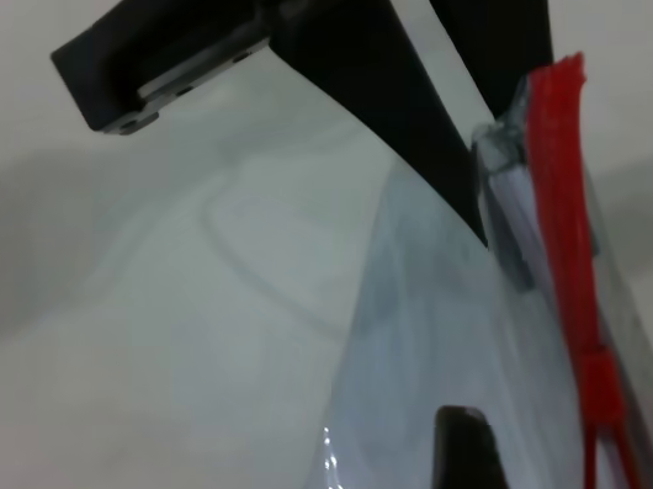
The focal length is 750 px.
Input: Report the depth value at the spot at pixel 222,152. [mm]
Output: 423 millimetres
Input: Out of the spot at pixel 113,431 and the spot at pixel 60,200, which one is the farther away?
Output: the spot at pixel 60,200
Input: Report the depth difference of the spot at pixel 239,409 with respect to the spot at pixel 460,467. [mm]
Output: 251 millimetres
